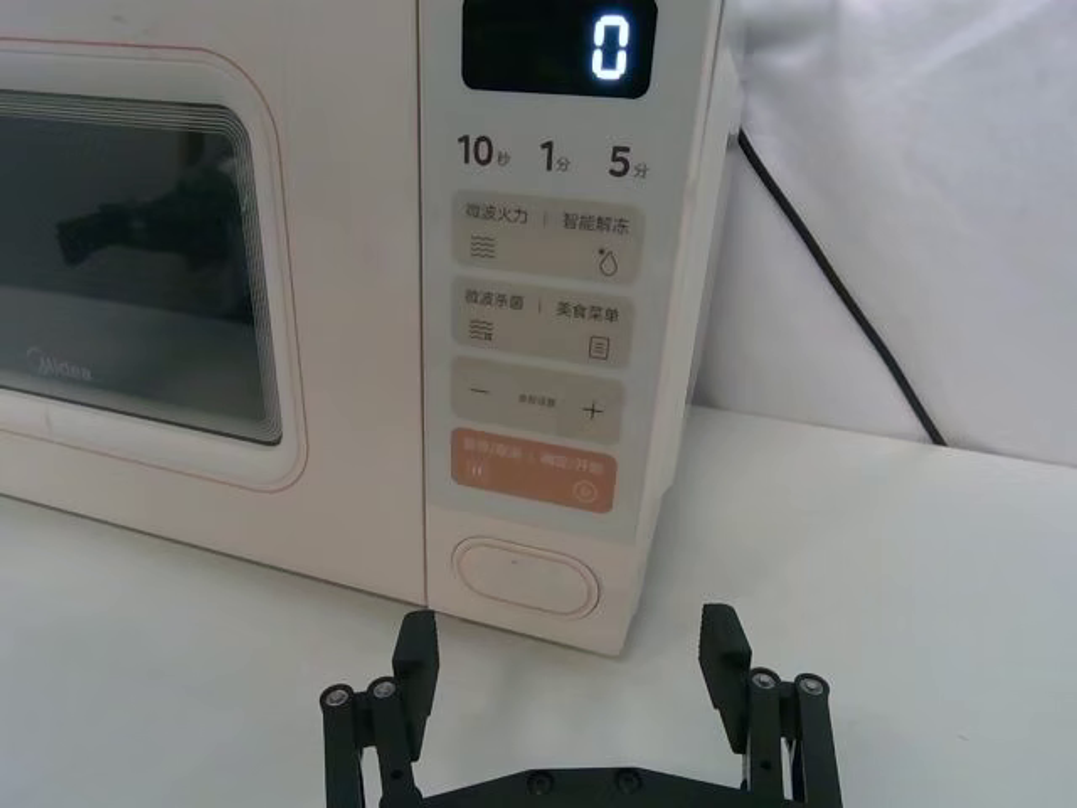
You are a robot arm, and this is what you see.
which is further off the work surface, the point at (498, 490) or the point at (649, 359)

The point at (649, 359)

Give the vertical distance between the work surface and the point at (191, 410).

0.083 m

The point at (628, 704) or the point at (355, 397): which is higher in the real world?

The point at (355, 397)

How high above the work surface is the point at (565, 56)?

0.217 m

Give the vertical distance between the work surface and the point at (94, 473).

0.039 m

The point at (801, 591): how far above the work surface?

0.000 m

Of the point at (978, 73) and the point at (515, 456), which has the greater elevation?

The point at (978, 73)

